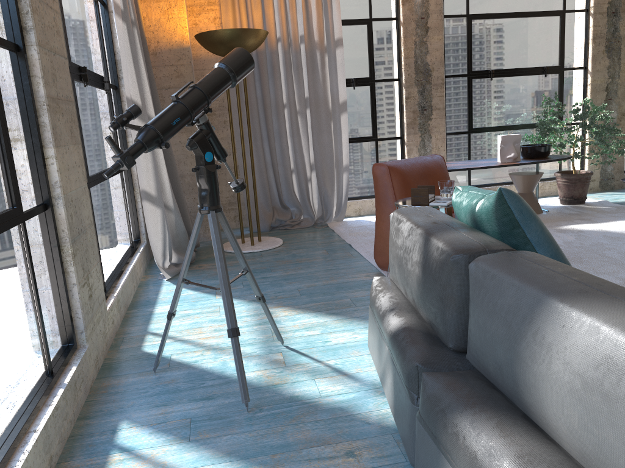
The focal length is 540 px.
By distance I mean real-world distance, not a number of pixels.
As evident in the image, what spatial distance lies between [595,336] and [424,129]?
515 centimetres

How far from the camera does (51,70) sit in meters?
2.30

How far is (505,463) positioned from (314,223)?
14.7 feet

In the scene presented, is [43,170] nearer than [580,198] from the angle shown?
Yes

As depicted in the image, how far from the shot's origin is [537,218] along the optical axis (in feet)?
5.82

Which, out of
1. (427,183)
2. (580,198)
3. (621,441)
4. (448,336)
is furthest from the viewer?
(580,198)

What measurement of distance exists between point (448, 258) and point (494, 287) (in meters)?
0.26

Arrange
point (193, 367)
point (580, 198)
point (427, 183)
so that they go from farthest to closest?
point (580, 198) → point (427, 183) → point (193, 367)

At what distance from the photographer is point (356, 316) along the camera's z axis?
9.82ft

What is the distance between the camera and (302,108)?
17.9 ft

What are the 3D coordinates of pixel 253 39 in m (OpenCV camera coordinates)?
(-0.48, -1.58, 4.38)

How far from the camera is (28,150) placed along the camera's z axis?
2114mm

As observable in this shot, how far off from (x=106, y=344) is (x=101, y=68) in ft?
6.74

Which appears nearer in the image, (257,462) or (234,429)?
(257,462)

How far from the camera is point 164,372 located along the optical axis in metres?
2.48

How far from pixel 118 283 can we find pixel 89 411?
131cm

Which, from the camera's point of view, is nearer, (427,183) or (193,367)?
(193,367)

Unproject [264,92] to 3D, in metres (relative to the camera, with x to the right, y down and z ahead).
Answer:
(-0.47, -1.40, 5.35)

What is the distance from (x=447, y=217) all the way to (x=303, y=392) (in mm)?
909

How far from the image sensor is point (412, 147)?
5954 millimetres

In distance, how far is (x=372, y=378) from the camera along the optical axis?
7.49 feet

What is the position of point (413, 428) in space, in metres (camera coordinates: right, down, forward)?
(0.31, 0.59, 1.64)

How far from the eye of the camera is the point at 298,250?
181 inches
